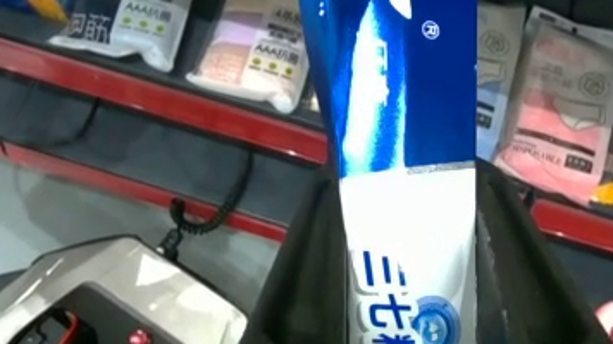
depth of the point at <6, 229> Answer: Around 117.2 centimetres.
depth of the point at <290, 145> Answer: Around 69.5 centimetres.
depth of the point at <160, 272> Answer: Around 90.6 centimetres.
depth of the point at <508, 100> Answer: Around 64.2 centimetres.
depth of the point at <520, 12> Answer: Around 67.3 centimetres.
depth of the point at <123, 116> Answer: Around 113.2 centimetres.
